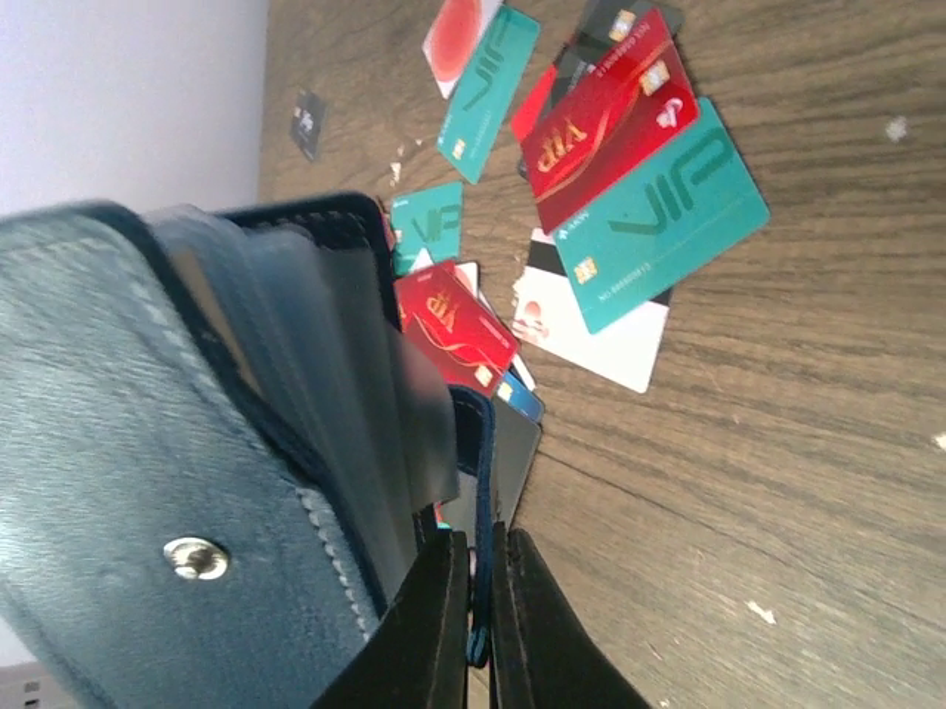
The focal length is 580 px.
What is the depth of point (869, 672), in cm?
16.2
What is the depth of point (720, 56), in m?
0.20
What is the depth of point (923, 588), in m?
0.15
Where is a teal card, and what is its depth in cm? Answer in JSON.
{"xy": [691, 203], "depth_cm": 20.8}
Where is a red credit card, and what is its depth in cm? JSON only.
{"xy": [636, 102], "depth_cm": 22.7}
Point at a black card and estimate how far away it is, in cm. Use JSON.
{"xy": [311, 107], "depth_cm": 53.7}
